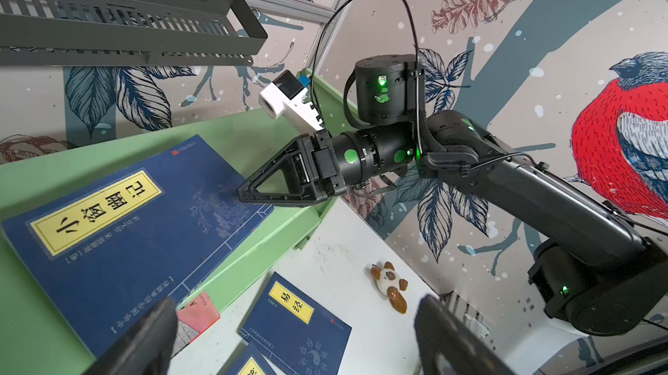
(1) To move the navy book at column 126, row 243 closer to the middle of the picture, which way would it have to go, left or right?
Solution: right
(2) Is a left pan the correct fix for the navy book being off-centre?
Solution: yes
